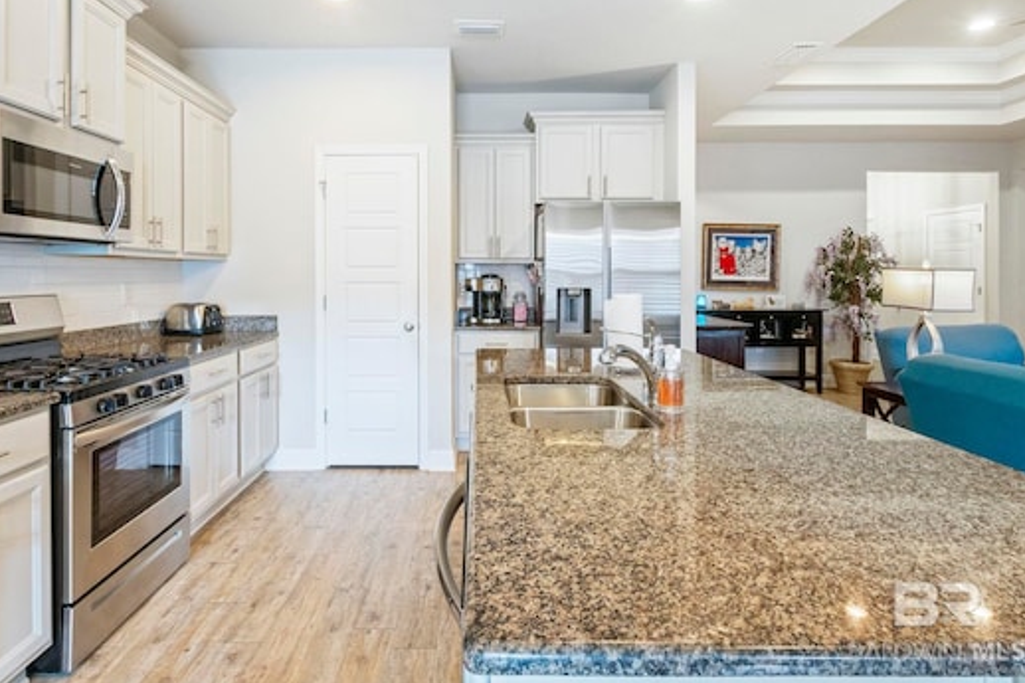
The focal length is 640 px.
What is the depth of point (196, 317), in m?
3.674
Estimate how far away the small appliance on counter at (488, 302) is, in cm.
486.7
